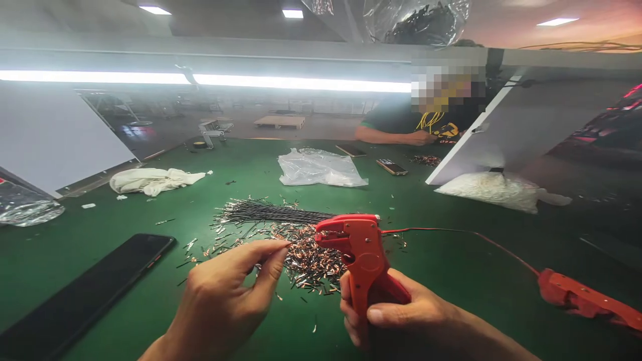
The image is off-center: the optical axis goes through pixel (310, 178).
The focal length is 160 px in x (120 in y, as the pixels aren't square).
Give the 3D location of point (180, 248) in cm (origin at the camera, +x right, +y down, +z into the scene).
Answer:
(-22.8, 16.3, 27.9)

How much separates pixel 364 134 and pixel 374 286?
0.907 meters

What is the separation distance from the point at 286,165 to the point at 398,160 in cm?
46.7

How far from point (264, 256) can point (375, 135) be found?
91.5 centimetres

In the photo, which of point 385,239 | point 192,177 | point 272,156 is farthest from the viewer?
point 272,156

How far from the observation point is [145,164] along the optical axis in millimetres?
562

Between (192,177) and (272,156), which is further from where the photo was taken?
(272,156)

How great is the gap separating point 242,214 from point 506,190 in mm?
621

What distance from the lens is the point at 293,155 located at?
0.539 metres

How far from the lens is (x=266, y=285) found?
13.0 cm

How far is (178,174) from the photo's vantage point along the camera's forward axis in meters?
0.446

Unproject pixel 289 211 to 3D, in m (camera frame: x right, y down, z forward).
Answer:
(-0.046, 0.096, 0.349)

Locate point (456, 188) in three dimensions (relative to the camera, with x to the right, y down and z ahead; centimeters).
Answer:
(39.5, 3.5, 42.8)

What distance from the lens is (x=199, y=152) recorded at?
66.2 centimetres

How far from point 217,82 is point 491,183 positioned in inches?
25.28

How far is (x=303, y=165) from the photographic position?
508 millimetres

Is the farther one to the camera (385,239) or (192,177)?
(192,177)

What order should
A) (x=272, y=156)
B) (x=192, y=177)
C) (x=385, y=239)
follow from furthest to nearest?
(x=272, y=156)
(x=192, y=177)
(x=385, y=239)

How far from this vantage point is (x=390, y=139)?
804mm

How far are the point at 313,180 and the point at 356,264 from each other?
332 millimetres

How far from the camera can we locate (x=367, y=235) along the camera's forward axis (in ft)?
0.546

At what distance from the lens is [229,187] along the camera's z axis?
1.460 ft
